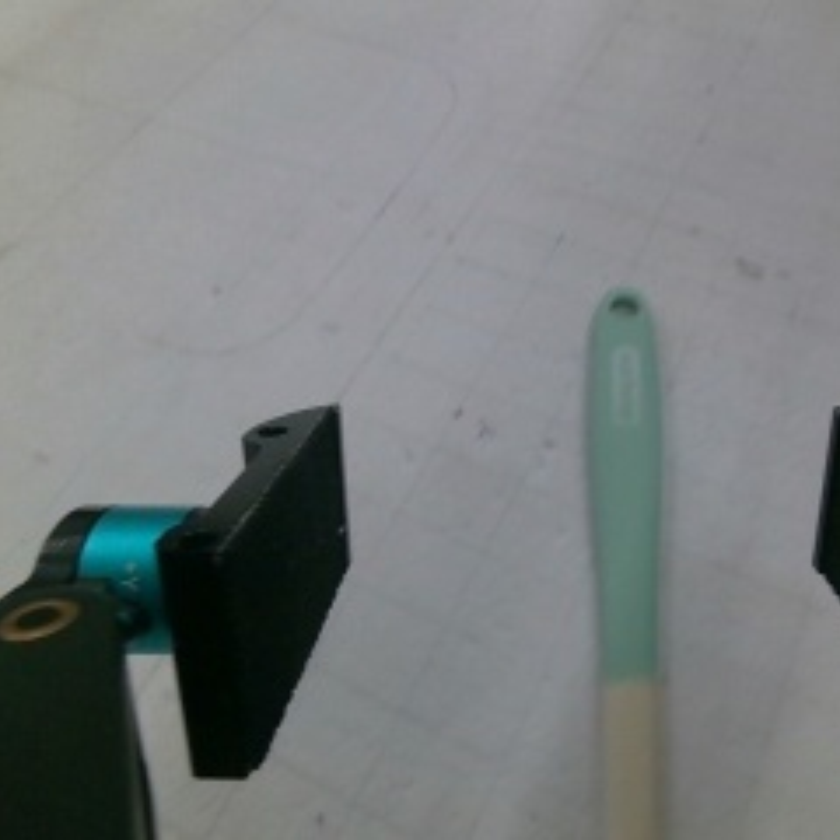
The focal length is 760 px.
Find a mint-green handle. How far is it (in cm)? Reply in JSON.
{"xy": [621, 334], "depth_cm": 20.7}
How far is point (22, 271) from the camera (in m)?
0.232
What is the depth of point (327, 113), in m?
0.267
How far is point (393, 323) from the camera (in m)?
0.216
